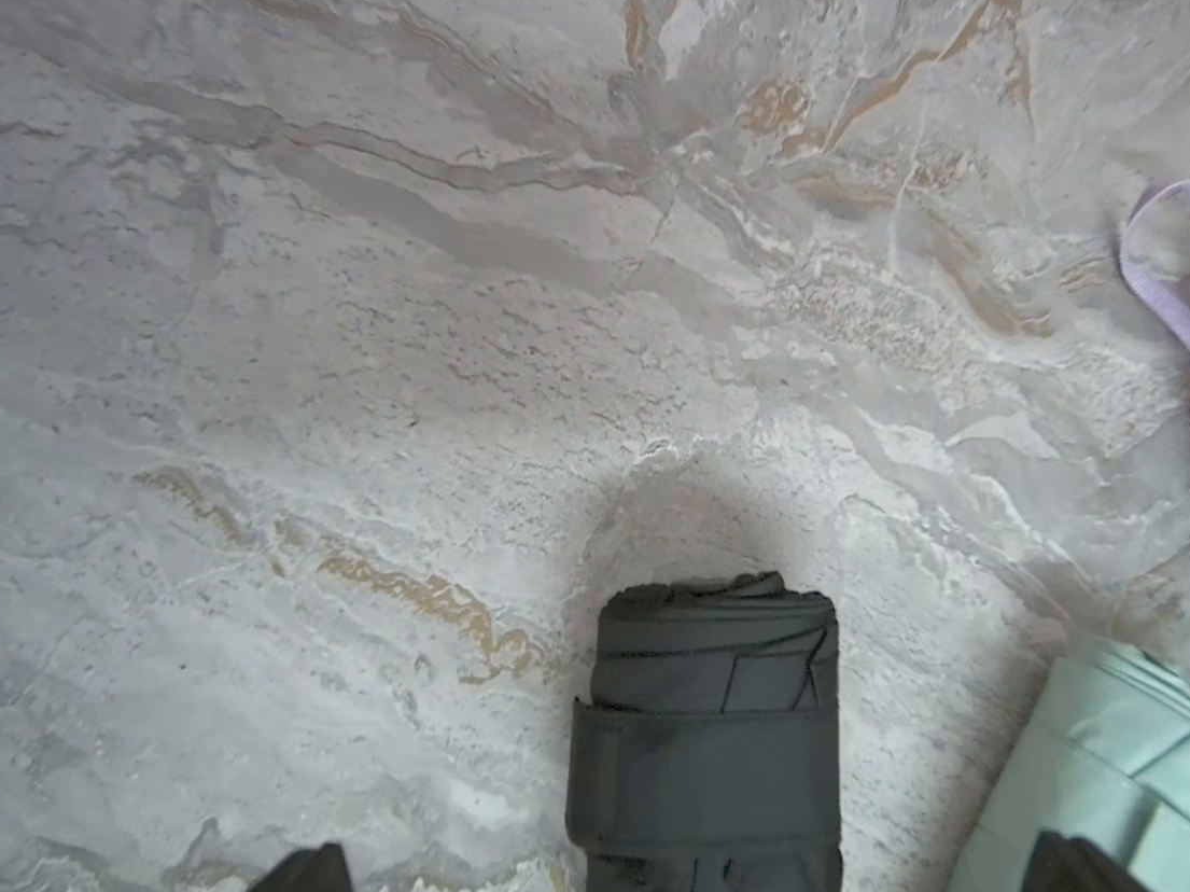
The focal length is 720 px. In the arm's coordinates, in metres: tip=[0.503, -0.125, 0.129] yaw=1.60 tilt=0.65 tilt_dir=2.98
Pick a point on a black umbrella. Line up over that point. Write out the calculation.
Black umbrella: pixel (707, 803)
Spot straight below the gripper: (640, 741)
Gap right in the image ≈ 0.017 m
Gap up in the image ≈ -0.013 m
Image right, in the arm's axes = (cos(yaw), sin(yaw)) = (cos(1.60), sin(1.60)) = (-0.029, 1.000)
Image up, in the arm's axes = (-sin(yaw), cos(yaw)) = (-1.000, -0.029)
Move = gap right × image right + gap up × image up = 0.017 × (-0.029, 1.000) + (-0.013) × (-1.000, -0.029) = (0.013, 0.017) m
Goal = tip + move = (0.503, -0.125) + (0.013, 0.017) = (0.516, -0.108) m
Length of the move = √(0.013² + 0.017²) = 0.021 m
Already lined up (within 0.02 m)? 0.021 ≥ 0.02, so no
